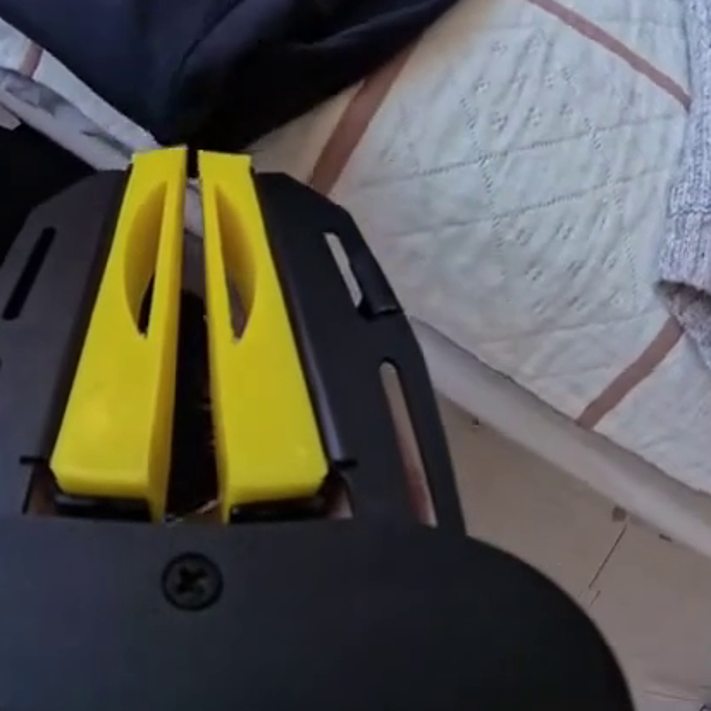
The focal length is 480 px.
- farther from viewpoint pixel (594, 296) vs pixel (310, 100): pixel (594, 296)
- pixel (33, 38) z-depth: 15.6 centimetres
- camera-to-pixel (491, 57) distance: 18.9 centimetres
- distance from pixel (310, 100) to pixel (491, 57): 8.6 centimetres
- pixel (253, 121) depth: 18.1 centimetres
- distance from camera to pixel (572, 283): 20.7 centimetres
